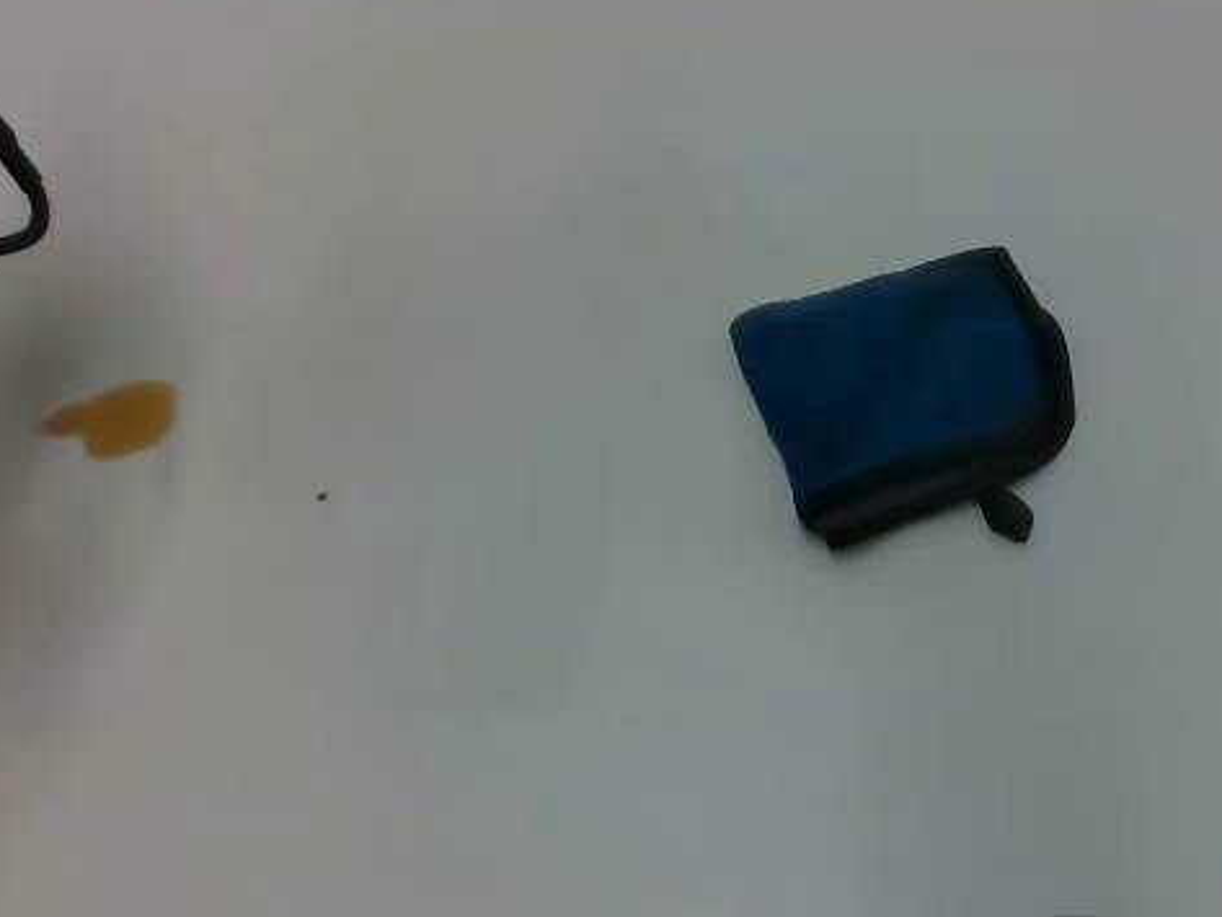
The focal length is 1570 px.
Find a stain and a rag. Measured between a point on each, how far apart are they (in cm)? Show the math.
Stain: pixel (114, 419), depth ≈ 60.5 cm
Rag: pixel (897, 381), depth ≈ 57.4 cm
Offset in the image plane ≈ 29.7 cm
Depth offset = 60.5 − 57.4 = 3.1 cm
Straight-line distance = √(offset in the image plane² + depth offset²) = √(29.7² + 3.1²) = 29.9 cm
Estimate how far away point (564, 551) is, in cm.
56.3
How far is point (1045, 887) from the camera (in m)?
0.488
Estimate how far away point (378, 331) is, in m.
0.623
